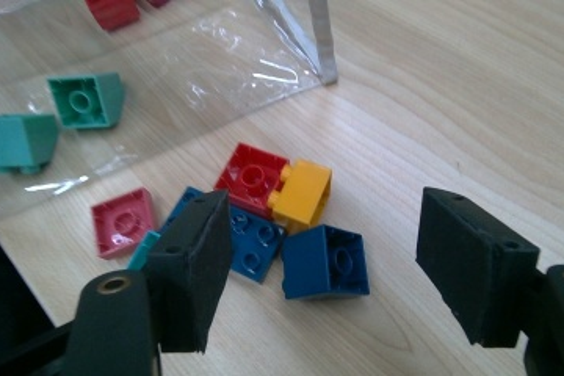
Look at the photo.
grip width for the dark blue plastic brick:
40 mm
